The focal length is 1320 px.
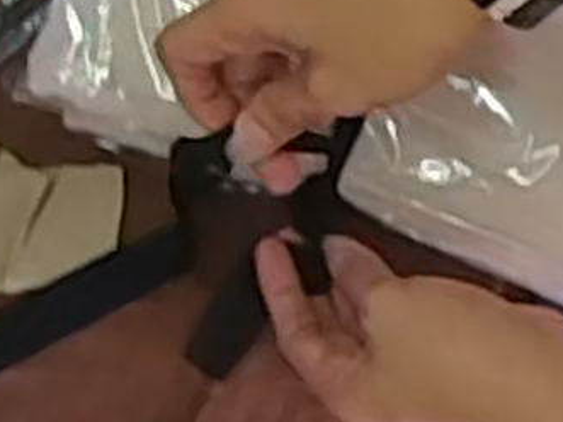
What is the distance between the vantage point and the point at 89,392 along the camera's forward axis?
0.591m

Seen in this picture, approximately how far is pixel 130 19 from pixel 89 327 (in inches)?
5.55

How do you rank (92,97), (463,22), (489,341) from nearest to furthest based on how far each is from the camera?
(463,22) < (489,341) < (92,97)

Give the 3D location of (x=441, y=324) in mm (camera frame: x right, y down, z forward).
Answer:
(58, 41, 483)

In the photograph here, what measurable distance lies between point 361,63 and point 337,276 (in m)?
0.133

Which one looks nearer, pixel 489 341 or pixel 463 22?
pixel 463 22

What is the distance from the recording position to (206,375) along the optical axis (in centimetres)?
58.7

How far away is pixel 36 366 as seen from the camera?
59.2cm

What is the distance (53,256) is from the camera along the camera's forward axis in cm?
59.7

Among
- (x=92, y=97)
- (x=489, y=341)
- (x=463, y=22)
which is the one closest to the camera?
(x=463, y=22)

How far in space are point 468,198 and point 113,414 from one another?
0.185 metres

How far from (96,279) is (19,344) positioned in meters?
0.045

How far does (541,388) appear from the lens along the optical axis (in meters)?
0.454

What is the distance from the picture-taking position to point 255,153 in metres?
0.492

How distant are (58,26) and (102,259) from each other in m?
0.110

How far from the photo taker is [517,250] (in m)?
0.555

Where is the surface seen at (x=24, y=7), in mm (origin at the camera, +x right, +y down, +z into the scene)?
(-121, -96, 620)

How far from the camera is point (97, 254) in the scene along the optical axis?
0.598 meters

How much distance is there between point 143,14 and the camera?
0.558 meters

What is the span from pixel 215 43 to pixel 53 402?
205 mm

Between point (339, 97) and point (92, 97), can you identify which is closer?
point (339, 97)

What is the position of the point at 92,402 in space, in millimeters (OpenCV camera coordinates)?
(-84, 85, 590)
